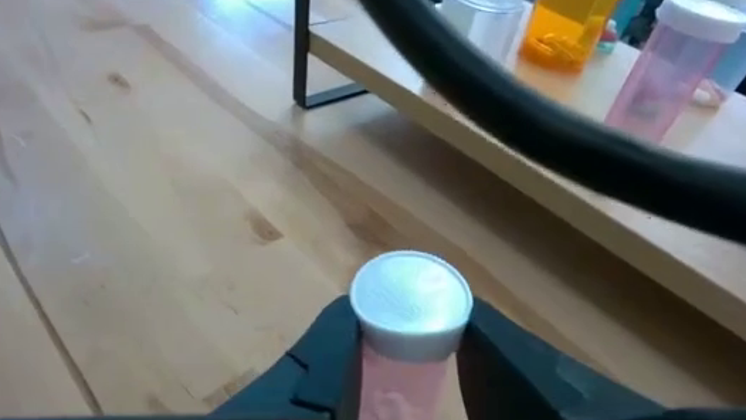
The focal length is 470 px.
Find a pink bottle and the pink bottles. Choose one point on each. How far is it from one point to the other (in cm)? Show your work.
Pink bottle: pixel (400, 366), depth ≈ 9.6 cm
Pink bottles: pixel (670, 68), depth ≈ 15.8 cm
Offset in the image plane ≈ 12.9 cm
Depth offset = 15.8 - 9.6 = 6.2 cm
Straight-line distance = √(offset in the image plane² + depth offset²) = √(12.9² + 6.2²) = 14.3 cm
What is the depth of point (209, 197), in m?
0.206
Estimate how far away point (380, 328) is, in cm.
9.1
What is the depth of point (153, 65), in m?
0.283
